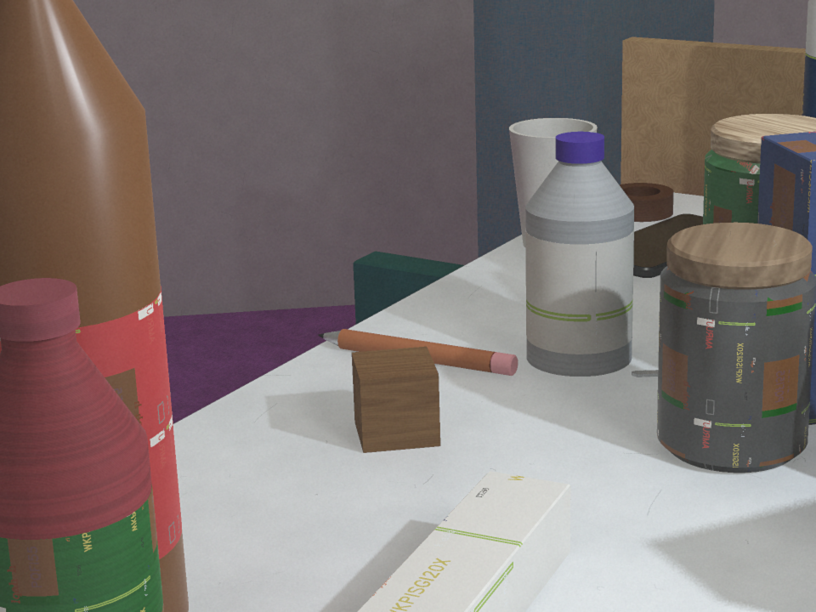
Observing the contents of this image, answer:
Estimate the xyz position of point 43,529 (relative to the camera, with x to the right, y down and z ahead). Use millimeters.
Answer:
(-126, 77, 544)

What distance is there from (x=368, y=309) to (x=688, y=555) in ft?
6.663

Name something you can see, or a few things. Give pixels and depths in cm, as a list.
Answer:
- block (396, 399): 87.7 cm

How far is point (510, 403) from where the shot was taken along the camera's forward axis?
3.101 ft

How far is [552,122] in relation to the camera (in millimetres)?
1246

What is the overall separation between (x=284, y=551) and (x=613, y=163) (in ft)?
6.015

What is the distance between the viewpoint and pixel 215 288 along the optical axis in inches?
146.09

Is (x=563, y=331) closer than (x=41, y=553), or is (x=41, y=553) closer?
(x=41, y=553)

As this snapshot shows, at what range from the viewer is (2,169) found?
61.0 centimetres

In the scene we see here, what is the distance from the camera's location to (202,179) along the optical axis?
362.3 cm

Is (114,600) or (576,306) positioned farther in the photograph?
(576,306)

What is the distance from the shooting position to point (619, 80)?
2.506 m

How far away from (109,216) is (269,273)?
3088 millimetres

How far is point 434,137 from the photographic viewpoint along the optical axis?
143.48 inches

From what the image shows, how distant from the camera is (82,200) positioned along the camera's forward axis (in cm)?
62.1

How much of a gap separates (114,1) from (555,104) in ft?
4.576

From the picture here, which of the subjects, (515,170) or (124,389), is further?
(515,170)

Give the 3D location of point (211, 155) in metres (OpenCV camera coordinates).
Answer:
(-0.450, -0.345, 3.606)
